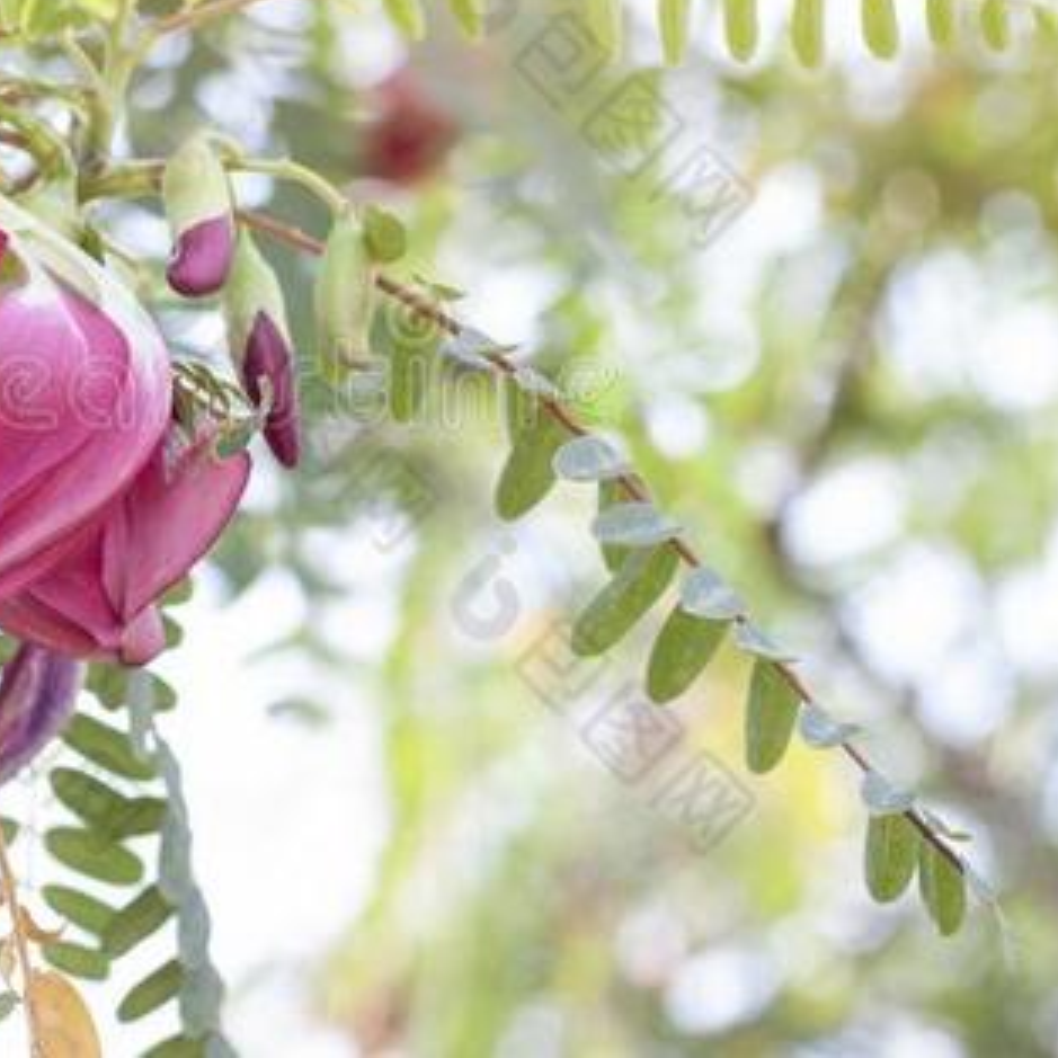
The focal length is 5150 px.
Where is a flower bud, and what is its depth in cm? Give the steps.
Pixel: (261, 346)
Edge pixels: (241, 241), (289, 468)
Size in the image = sqrt((289 - 241)^2 + (468 - 241)^2) = 232 px
True size: about 4.4 cm
Distance = focal length * true size / size in the image = 5150 * 4.4 / 232 = 97.7 cm
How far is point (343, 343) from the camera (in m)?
0.995
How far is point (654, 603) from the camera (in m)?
1.019
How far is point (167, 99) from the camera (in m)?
1.497
